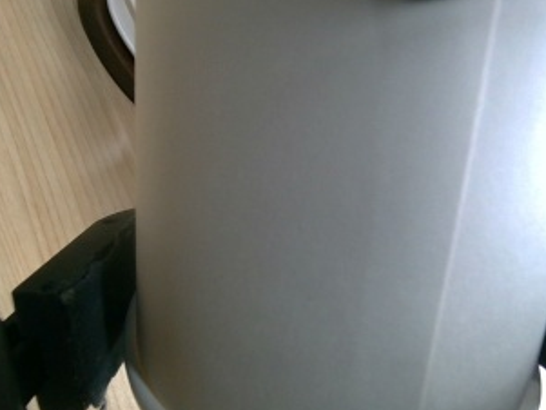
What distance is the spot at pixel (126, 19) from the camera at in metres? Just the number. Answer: 0.235
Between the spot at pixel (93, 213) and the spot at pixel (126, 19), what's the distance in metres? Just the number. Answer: 0.127
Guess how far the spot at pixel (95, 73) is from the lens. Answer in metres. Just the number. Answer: 0.223
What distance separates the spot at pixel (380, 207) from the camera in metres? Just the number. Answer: 0.047
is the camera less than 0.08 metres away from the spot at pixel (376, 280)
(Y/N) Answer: Y
